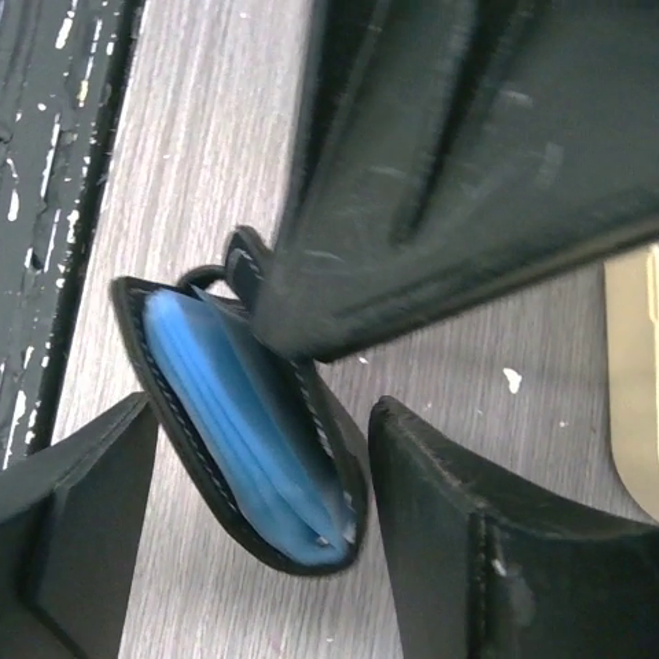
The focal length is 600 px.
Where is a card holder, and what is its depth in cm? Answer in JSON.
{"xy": [262, 433], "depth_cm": 11.6}
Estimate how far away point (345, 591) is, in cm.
24.5
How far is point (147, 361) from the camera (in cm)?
12.1
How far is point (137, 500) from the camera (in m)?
0.129
